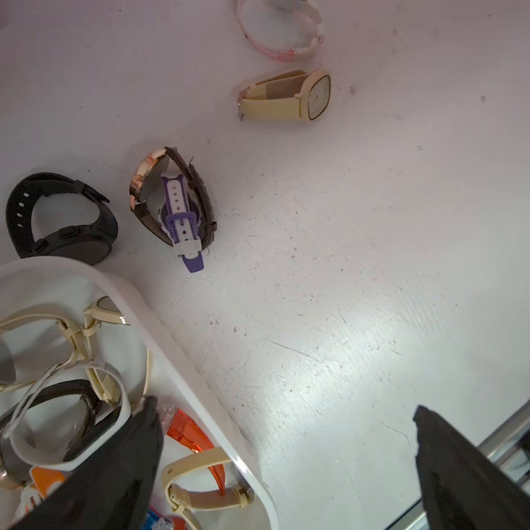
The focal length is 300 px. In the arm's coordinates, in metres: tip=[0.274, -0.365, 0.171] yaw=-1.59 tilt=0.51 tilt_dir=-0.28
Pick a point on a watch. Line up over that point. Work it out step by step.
Watch: pixel (293, 96)
Spot straight below the gripper: (257, 330)
Gap right in the image ≈ 0.028 m
Gap up in the image ≈ 0.178 m
Image right, in the arm's axes = (cos(yaw), sin(yaw)) = (cos(-1.59), sin(-1.59)) = (-0.019, -1.000)
Image up, in the arm's axes = (-sin(yaw), cos(yaw)) = (1.000, -0.019)
Move = gap right * image right + gap up * image up = 0.028 * (-0.019, -1.000) + 0.178 * (1.000, -0.019) = (0.177, -0.031) m
New position = tip + move = (0.274, -0.365) + (0.177, -0.031) = (0.451, -0.396) m
Distance to move = sqrt(0.177^2 + (-0.031)^2) = 0.180 m
Lined up already (within 0.02 m)? 0.180 >= 0.02, so no
